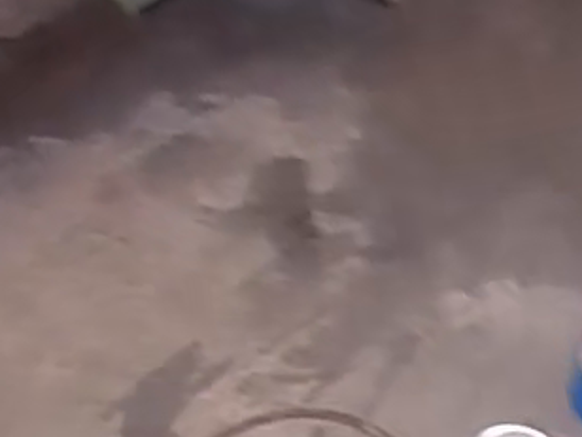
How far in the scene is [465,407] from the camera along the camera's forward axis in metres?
1.583

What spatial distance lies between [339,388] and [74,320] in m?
0.383

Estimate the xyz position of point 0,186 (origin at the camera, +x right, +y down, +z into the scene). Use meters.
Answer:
(-0.423, -0.046, 1.717)

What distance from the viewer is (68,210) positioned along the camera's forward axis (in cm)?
169.8

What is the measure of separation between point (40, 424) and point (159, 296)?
0.249 meters

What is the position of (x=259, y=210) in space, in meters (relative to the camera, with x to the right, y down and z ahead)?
(-0.048, -0.011, 1.794)

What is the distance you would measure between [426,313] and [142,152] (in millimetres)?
520

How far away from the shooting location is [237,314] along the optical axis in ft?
5.483

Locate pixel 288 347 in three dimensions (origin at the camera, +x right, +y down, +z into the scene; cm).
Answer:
(-0.4, 18.6, 164.6)

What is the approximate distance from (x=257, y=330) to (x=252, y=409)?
0.129m

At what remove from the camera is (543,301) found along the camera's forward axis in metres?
1.694

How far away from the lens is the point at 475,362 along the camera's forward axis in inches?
64.14

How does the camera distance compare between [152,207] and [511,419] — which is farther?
[152,207]

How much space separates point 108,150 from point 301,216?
1.064ft

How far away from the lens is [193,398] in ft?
5.167

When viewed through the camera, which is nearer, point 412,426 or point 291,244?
point 412,426

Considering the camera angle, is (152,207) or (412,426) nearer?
(412,426)

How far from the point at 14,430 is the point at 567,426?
75.0 cm

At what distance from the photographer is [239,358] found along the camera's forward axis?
163.8 centimetres

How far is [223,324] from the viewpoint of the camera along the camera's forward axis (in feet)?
5.438

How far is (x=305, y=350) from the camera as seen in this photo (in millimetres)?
1642
